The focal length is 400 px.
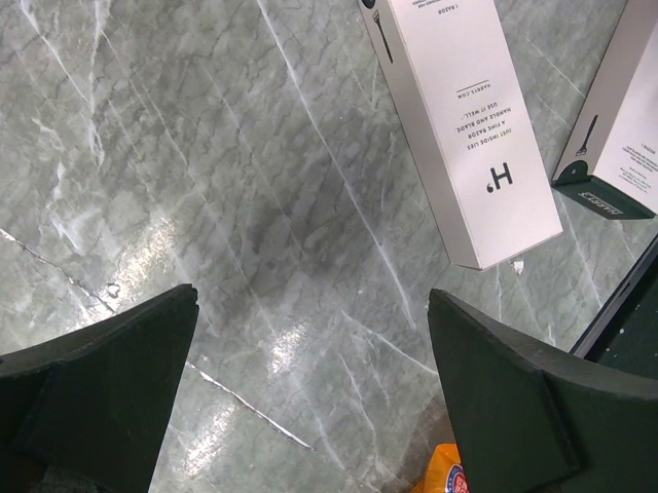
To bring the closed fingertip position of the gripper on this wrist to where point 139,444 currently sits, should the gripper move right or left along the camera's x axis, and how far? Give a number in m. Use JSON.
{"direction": "left", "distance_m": 0.044}

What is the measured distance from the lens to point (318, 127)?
0.228 meters

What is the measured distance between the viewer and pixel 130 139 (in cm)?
20.8

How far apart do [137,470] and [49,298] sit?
142 mm

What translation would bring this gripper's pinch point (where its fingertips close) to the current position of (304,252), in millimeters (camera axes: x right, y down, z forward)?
(-7, -16, 83)

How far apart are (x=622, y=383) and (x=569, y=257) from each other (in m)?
0.235

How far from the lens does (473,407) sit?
103mm

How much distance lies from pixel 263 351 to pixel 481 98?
0.183m

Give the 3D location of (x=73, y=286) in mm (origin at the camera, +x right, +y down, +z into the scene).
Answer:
(-133, 19, 208)

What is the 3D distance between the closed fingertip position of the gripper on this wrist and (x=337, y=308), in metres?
0.092

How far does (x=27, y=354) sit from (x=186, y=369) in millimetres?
149

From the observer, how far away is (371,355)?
0.246m

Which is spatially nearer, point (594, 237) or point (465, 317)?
point (465, 317)

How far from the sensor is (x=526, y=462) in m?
0.076

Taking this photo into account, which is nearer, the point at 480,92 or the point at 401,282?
the point at 480,92

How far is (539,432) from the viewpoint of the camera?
7.1cm

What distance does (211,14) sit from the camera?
21.1 cm

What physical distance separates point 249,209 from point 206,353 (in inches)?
3.34

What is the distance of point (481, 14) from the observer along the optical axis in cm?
20.6

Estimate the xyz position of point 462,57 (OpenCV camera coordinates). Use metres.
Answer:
(0.069, -0.099, 0.206)

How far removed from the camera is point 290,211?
22.8 cm

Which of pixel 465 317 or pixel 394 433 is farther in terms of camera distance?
pixel 394 433

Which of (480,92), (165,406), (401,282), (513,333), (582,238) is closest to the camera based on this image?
(513,333)

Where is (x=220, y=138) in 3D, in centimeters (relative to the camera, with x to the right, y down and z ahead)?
(-5.8, -6.0, 21.7)

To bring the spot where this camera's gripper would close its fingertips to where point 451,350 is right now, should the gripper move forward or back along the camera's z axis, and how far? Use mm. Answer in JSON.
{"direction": "back", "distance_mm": 28}

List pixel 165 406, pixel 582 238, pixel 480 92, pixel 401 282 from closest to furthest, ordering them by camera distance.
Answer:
pixel 165 406 → pixel 480 92 → pixel 401 282 → pixel 582 238

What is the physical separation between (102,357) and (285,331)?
15.0 cm
